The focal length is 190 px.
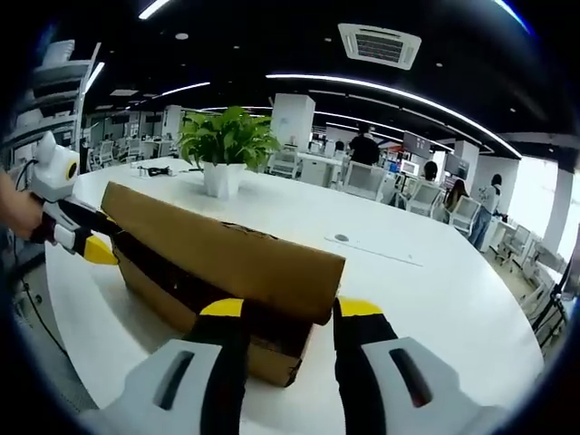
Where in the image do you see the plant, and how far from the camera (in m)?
(226,145), 0.494 m

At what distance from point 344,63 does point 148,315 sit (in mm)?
3725

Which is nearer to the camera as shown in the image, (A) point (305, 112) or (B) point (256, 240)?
(B) point (256, 240)

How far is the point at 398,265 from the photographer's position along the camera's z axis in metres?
0.412

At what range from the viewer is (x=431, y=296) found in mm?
302

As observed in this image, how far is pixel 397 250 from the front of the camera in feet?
1.599

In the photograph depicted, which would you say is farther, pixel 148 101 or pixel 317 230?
pixel 148 101

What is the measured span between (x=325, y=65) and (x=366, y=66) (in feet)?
2.505

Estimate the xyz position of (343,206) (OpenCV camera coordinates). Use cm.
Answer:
(22.3, -3.5, 79.8)

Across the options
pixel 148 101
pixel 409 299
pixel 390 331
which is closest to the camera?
pixel 390 331

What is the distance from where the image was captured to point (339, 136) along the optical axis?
5311 mm

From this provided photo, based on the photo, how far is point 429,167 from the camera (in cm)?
180.3

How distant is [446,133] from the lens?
4041 millimetres

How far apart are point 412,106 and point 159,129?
758.2cm

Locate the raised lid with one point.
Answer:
(226, 253)

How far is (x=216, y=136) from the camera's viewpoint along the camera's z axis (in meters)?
0.557

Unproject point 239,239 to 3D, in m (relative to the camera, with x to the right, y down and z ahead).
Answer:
(-0.030, 0.015, 0.108)

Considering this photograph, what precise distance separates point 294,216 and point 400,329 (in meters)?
0.451

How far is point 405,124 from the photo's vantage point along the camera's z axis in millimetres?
4584
